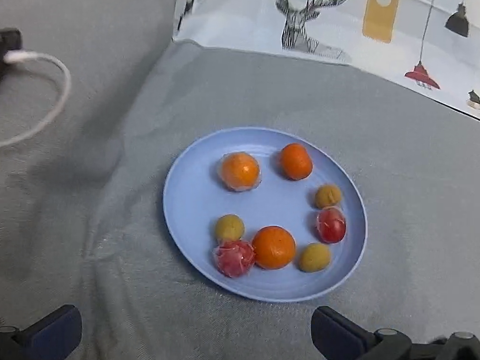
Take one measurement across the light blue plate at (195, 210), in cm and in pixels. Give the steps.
Real span ≈ 19.7 cm
Opposite edges: (165, 179), (363, 250)
Apparent span = √((363 - 165)² + (250 - 179)²) = 210 px
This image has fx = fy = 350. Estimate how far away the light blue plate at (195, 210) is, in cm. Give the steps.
Distance = focal length × real span / apparent span = 350 × 19.7 / 210 = 32.8 cm
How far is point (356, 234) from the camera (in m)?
0.318
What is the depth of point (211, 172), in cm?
35.5
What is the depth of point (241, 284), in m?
0.294
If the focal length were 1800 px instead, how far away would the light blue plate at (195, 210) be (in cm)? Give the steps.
Distance = focal length × real span / apparent span = 1800 × 19.7 / 210 = 168.9 cm
